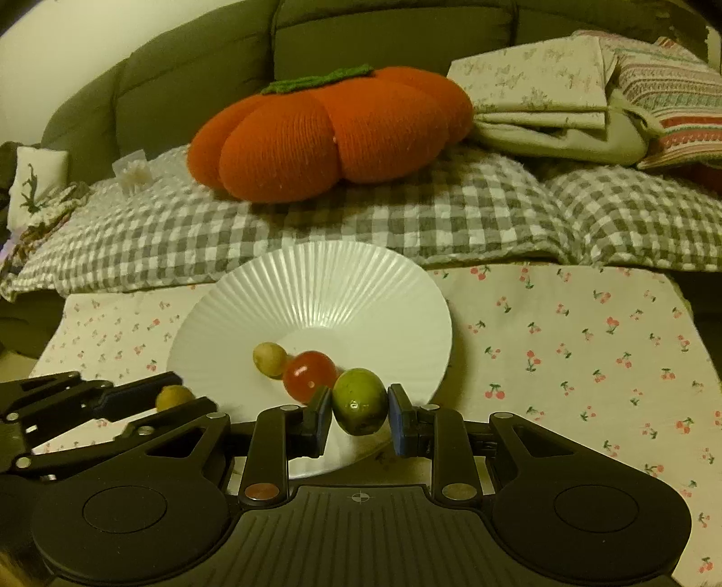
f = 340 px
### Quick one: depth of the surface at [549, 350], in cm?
22.7

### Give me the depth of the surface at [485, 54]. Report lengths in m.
0.453

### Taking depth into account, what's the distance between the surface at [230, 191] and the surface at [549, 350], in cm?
32.5

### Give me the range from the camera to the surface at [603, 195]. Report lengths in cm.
30.0

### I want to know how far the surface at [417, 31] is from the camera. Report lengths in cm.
53.4

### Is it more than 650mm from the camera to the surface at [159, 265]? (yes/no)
no

